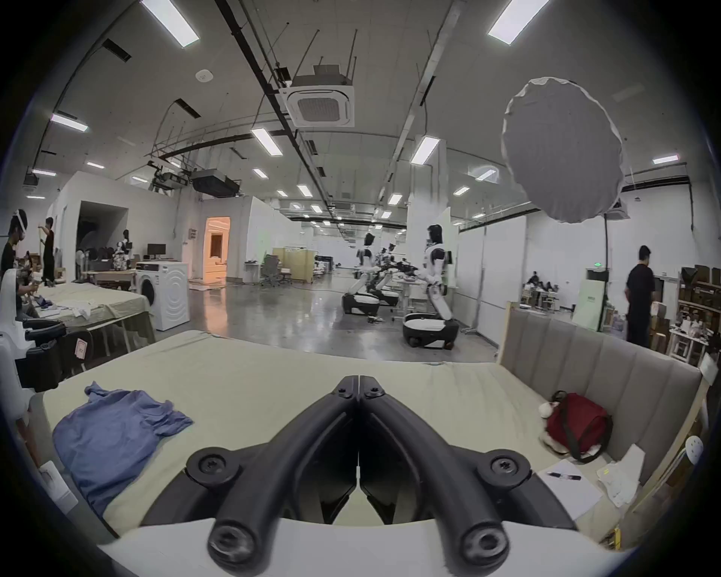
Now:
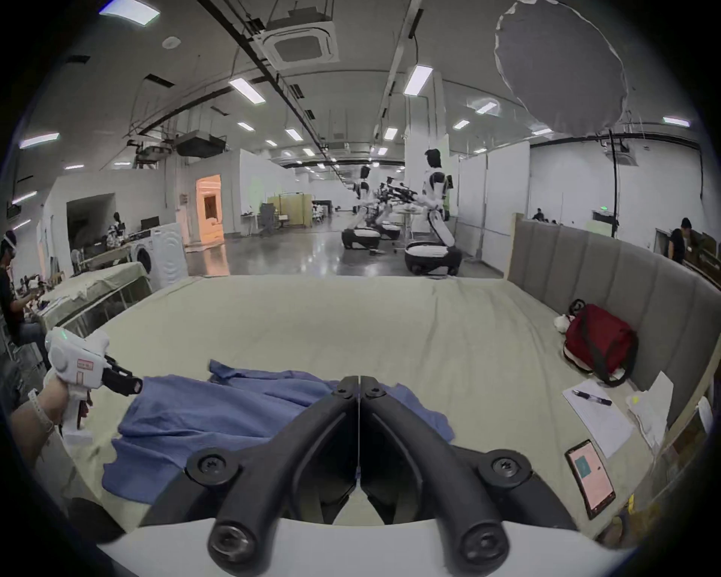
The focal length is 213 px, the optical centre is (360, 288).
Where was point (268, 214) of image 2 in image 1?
[271, 266]
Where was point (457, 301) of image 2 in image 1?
[450, 390]
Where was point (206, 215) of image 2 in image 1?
[211, 253]
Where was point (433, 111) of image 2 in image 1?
[436, 179]
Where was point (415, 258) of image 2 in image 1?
[413, 331]
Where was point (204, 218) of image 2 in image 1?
[209, 255]
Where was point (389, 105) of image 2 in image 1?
[396, 171]
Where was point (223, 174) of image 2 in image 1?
[233, 217]
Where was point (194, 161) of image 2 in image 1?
[207, 199]
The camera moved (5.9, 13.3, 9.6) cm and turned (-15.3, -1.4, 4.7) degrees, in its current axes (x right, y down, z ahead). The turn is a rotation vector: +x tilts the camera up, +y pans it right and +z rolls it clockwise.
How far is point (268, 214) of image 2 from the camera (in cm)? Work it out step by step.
In image 1: (271, 266)
Lens distortion: too large to triangulate
Estimated depth ~ 618.2 cm
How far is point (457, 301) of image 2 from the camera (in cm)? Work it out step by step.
In image 1: (450, 390)
Lens distortion: too large to triangulate
Estimated depth ~ 77.8 cm
